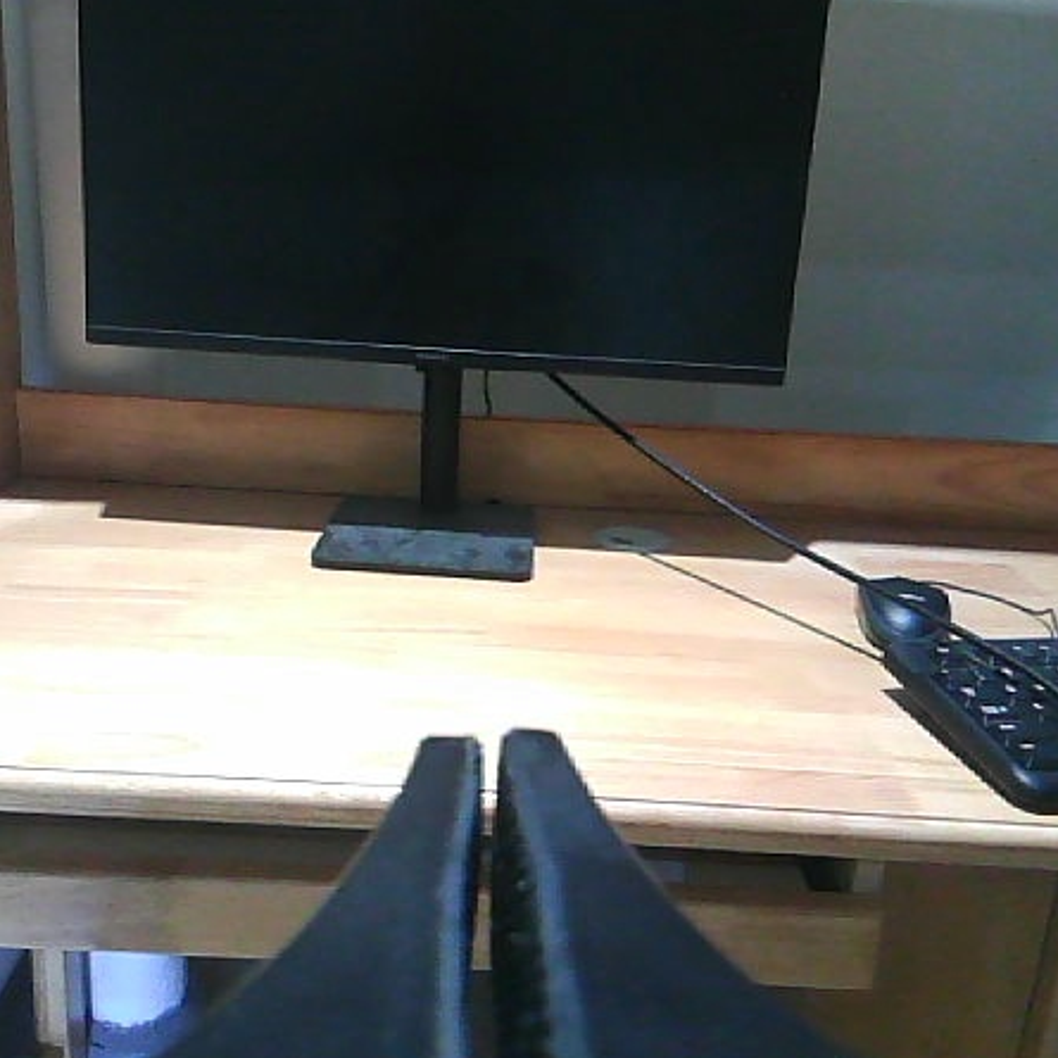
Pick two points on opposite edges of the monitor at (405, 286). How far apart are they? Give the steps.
Actual span ≈ 52.7 cm
Endpoints: (86, 286), (792, 286)
Span in the image = 792 - 86 = 706 px
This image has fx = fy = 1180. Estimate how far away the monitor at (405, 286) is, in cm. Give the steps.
Distance from the camera = focal length × actual span / span in the image = 1180 × 52.7 / 706 = 88.1 cm
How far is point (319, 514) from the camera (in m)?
1.01
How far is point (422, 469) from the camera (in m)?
1.03
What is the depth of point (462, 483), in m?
1.06
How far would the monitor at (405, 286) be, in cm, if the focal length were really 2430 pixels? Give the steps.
Distance from the camera = focal length × actual span / span in the image = 2430 × 52.7 / 706 = 181.4 cm
